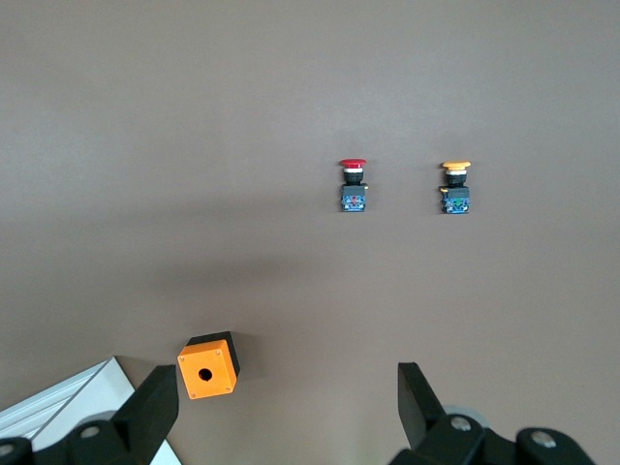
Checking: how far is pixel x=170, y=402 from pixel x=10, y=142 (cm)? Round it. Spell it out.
Sixty-four centimetres.
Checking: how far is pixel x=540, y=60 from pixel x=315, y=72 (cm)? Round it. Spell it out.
Thirty-three centimetres.
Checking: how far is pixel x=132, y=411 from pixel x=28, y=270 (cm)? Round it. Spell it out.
Sixty-six centimetres.
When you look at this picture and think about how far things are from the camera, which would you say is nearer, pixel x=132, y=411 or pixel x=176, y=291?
Pixel x=132, y=411.
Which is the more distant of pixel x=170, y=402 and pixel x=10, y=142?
Pixel x=10, y=142.
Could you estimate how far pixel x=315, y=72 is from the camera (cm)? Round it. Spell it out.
Fifty-five centimetres.
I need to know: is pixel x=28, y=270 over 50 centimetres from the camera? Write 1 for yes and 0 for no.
1
